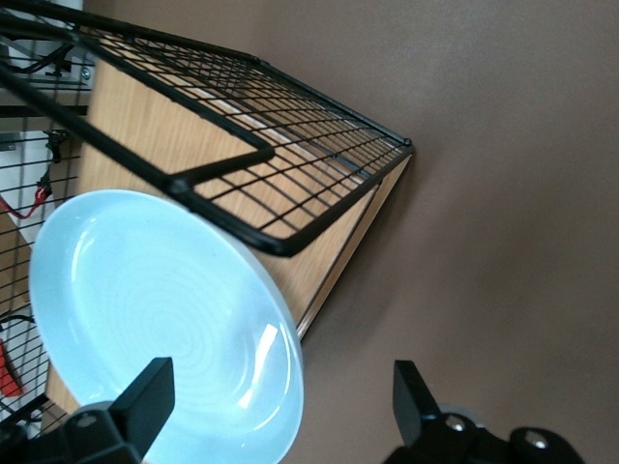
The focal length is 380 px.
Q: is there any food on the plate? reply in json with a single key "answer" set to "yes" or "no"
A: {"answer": "no"}
Q: Is the spot at pixel <467, 43> in excess of 20 inches from the lens?
A: no
Q: Estimate the camera's range to the spot at pixel <8, 281>.
A: Roughly 20.4 inches.
Q: What is the true 3D distance from the pale blue plate at <145, 300> to the spot at pixel <8, 281>?
A: Around 17.3 inches, point to point.
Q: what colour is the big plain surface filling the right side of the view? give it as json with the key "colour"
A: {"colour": "brown"}
Q: I wonder if the spot at pixel <438, 258> is further away from the camera than the pale blue plate at <145, 300>.
A: yes
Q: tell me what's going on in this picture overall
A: a shiny, round dish sits close to the camera at the lower left, with a black wire rack and a light wooden surface behind it. two dark gripper fingers poke in from the bottom edge, and a plain brownish surface fills the right side. there are also some red bits and wire mesh along the left edge.
